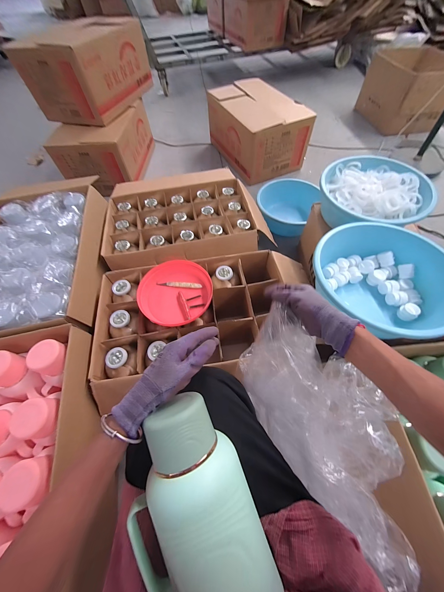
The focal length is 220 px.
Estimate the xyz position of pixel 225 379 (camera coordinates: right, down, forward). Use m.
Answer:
(0.006, 0.155, 0.400)

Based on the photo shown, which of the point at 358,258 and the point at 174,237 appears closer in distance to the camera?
the point at 358,258

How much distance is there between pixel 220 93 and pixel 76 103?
32.45 inches

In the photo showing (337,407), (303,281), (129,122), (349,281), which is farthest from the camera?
(129,122)

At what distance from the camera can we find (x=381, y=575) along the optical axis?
1.226ft

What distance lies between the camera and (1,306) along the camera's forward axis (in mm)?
650

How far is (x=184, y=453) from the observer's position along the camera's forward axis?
0.266m

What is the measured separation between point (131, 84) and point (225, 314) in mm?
1517

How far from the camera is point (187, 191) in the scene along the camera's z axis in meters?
0.994

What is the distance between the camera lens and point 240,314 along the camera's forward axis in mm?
820

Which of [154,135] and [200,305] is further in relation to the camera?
[154,135]

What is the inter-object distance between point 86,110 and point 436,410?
5.645 ft

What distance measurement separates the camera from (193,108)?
1.940 m

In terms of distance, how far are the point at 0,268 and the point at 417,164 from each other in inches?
87.96

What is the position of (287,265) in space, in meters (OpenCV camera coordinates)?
(0.234, -0.110, 0.770)

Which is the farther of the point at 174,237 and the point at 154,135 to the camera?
the point at 154,135

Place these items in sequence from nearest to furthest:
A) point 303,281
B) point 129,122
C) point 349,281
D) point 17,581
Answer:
point 17,581 → point 349,281 → point 303,281 → point 129,122

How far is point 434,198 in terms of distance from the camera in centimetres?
69.5

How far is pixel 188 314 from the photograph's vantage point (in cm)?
65.7

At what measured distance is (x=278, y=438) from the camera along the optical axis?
1.402 ft

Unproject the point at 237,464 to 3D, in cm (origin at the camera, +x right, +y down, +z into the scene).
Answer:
(2.1, 23.3, 29.7)

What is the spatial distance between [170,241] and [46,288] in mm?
454

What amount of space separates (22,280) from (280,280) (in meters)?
0.835
